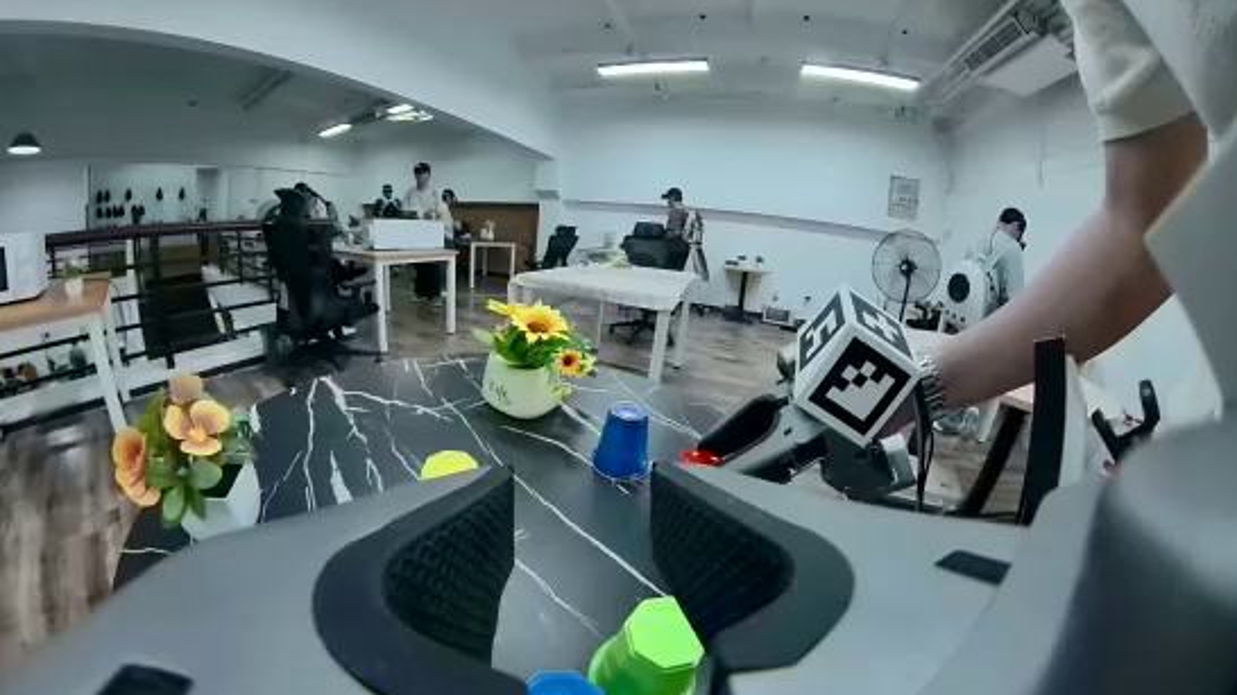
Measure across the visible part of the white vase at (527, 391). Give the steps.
Physical span ≈ 11.9 cm
Edges: (484, 379), (558, 401)
Span in pixels = √((558 − 484)² + (401 − 379)²) = 77 px
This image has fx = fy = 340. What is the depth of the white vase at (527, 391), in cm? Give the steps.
Distance from the camera = focal length × physical span / span in pixels = 340 × 11.9 / 77 = 52.5 cm
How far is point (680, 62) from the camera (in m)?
3.134
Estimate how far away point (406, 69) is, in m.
2.669
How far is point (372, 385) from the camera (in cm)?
53.4
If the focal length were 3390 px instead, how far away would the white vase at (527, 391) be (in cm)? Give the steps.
Distance from the camera = focal length × physical span / span in pixels = 3390 × 11.9 / 77 = 523.9 cm
